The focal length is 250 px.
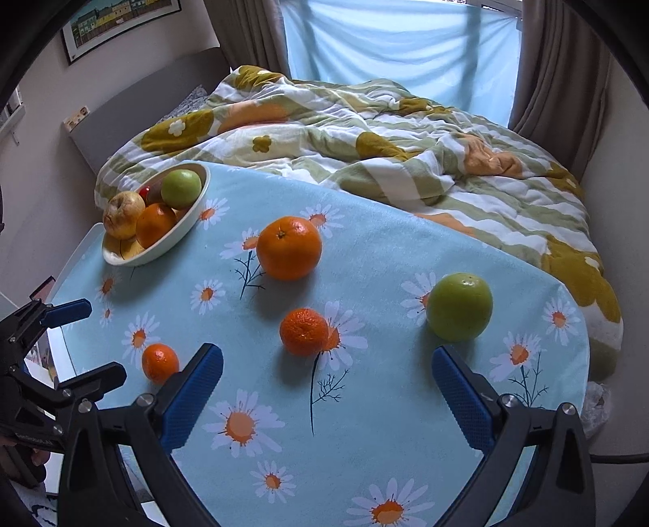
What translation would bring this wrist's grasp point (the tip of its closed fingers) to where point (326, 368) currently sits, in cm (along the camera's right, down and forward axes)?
(0.0, 3.4, 5.6)

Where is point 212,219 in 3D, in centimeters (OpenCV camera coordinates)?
(-14.4, -7.4, 29.1)

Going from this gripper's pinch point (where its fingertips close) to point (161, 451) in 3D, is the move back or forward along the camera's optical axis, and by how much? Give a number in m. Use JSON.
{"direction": "back", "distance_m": 0.087}

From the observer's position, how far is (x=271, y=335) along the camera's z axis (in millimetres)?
204

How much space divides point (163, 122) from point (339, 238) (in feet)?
3.344

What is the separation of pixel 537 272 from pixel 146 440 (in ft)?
1.088

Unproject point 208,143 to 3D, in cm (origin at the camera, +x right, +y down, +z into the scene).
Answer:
(-40.2, -46.1, 70.2)

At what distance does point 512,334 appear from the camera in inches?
6.90

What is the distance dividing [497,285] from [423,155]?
0.433m

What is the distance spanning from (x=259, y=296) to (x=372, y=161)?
0.398 m

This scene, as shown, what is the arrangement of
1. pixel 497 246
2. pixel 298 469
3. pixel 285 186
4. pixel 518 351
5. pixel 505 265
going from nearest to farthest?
pixel 298 469 → pixel 518 351 → pixel 505 265 → pixel 285 186 → pixel 497 246

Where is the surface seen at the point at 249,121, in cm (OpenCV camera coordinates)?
(-27.8, -56.9, 75.3)

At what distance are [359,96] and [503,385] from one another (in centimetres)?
105.5

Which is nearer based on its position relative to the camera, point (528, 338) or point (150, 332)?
point (528, 338)

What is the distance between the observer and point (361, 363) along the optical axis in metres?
0.185

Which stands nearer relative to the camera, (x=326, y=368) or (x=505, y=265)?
(x=326, y=368)

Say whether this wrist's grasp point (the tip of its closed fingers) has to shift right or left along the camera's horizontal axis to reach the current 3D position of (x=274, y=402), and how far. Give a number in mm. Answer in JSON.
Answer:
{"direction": "left", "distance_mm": 40}

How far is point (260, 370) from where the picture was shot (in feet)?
0.619

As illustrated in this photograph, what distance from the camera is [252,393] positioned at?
0.586ft

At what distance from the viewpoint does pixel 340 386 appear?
17.6cm

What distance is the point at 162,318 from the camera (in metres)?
0.223

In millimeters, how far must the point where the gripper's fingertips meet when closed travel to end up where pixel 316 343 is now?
46

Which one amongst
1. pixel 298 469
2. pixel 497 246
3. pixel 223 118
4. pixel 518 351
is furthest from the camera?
pixel 223 118

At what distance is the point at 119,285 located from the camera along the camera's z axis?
256 millimetres

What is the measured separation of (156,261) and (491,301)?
358 mm

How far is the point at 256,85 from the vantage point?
783 mm

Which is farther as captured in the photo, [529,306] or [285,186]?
[285,186]
